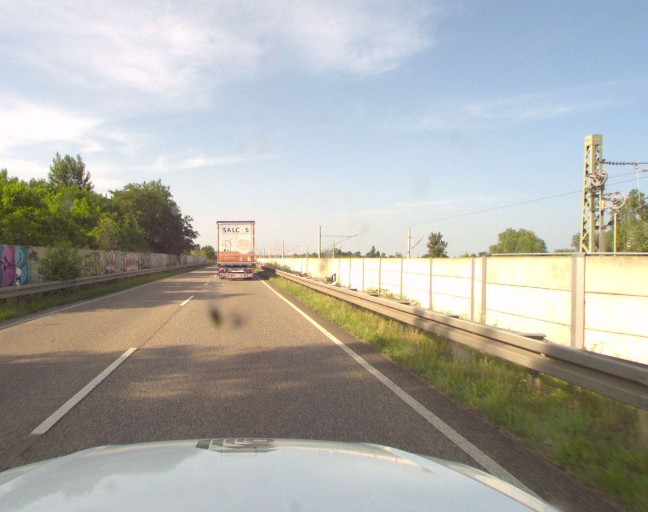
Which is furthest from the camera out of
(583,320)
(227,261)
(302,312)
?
(227,261)

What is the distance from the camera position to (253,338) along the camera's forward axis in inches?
357

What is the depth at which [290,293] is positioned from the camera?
64.6 feet

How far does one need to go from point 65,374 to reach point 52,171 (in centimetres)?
6300

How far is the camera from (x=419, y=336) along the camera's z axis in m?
9.27

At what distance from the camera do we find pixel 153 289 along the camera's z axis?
75.9 ft

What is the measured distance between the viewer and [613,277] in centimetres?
1453

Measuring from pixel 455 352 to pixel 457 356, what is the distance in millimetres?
124

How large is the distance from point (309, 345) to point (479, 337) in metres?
3.10

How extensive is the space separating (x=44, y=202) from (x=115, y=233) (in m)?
14.8

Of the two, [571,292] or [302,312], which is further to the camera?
[571,292]

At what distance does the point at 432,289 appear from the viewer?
98.6ft

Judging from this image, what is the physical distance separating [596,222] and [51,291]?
62.0 ft

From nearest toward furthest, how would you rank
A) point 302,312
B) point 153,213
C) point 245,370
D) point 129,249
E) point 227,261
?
1. point 245,370
2. point 302,312
3. point 227,261
4. point 129,249
5. point 153,213

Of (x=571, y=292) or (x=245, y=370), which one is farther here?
(x=571, y=292)

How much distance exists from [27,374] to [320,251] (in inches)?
2493

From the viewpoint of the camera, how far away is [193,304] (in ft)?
50.6

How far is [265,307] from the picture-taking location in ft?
48.9

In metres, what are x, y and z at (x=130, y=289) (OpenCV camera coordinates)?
(-9.89, 1.70, 22.86)

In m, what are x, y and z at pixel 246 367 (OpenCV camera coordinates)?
(-1.14, 1.55, 6.62)

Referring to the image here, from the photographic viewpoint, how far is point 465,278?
86.1 ft

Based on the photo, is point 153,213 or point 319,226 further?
point 319,226

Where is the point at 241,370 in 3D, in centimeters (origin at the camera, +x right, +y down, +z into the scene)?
(-115, 152, 636)
